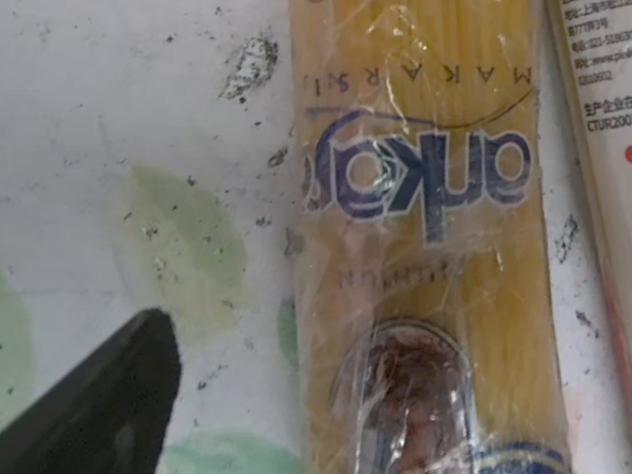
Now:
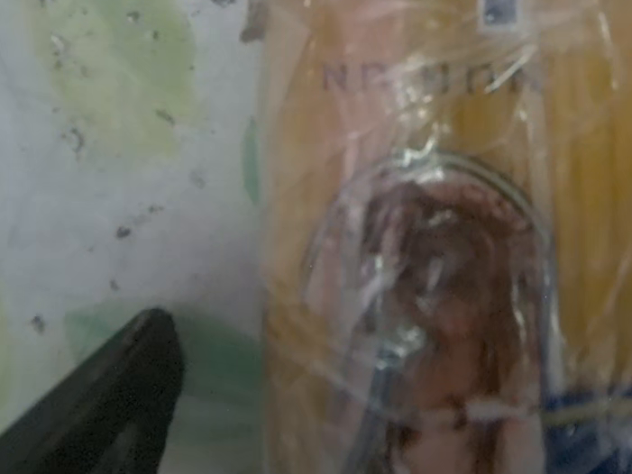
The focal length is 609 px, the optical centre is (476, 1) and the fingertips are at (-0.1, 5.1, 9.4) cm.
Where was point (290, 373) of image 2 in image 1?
[324, 460]
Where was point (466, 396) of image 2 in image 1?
[427, 458]
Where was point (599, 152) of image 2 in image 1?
[493, 308]
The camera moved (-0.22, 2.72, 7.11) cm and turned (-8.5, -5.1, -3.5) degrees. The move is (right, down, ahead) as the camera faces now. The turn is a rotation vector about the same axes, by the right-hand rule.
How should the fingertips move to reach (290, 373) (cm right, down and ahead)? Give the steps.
In image 1: (324, 460)
Lens distortion: small
Without the rotation = (324, 460) rotated by (8.5, 5.1, 3.5) degrees = (369, 318)
Shift in x = 369 − 290 = 79 px
Pixels from centre = 369 − 476 = -107 px
Depth = (focal length × move right − pixels from centre × move ahead) ÷ shift = (609 × (-0.22) − (-107) × 7.11) ÷ 79 = (-133.98 − (-760.77)) ÷ 79 = 626.79 ÷ 79 = 7.9 cm
Right of the camera ≈ -2.4 cm
Down from the camera ≈ 4.6 cm
Offset = (right, down, depth) − fingertips = (-2.4, 4.6, 7.9) − (-0.1, 5.1, 9.4) = (-2.3, -0.5, -1.5) cm
Would the fingertips close on that exact spot? maybe
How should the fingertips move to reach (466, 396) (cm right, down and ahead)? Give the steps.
In image 1: (427, 458)
Lens distortion: small, but non-square pixels can throw off triangulation
Depth ≈ 7.1 cm
Right of the camera ≈ -0.1 cm
Down from the camera ≈ 4.3 cm
Offset = (right, down, depth) − fingertips = (-0.1, 4.3, 7.1) − (-0.1, 5.1, 9.4) = (0.0, -0.8, -2.3) cm
Would the fingertips close on that exact spot? maybe
